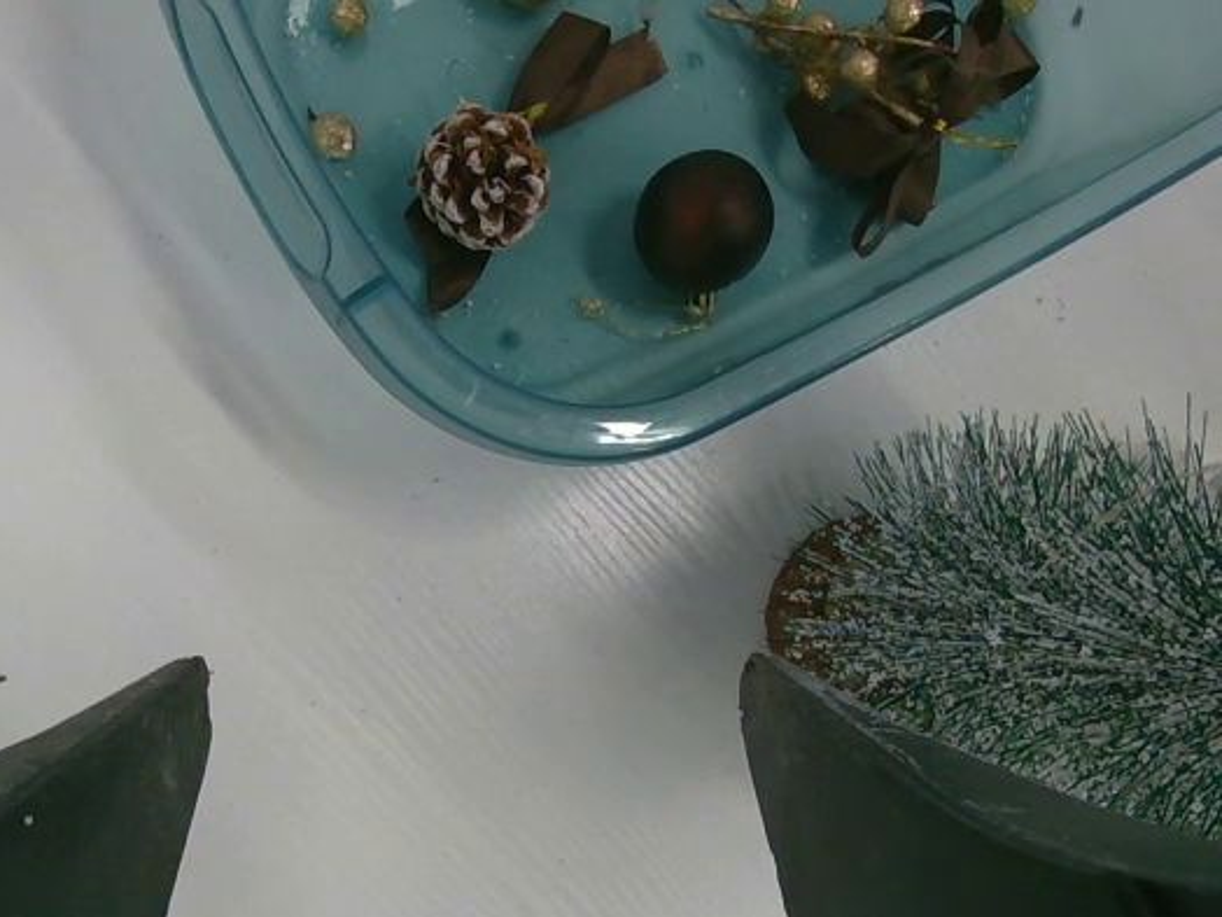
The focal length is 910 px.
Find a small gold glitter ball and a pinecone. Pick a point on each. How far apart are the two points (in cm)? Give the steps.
Small gold glitter ball: pixel (327, 127), depth ≈ 31.2 cm
Pinecone: pixel (483, 169), depth ≈ 29.1 cm
Gap across the image ≈ 5.9 cm
Depth gap = 31.2 - 29.1 = 2.1 cm
Straight-line distance = √(gap across the image² + depth gap²) = √(5.9² + 2.1²) = 6.3 cm
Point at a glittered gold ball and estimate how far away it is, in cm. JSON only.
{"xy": [861, 64], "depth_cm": 32.3}
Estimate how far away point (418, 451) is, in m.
0.320
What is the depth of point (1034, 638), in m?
0.226
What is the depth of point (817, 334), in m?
0.263
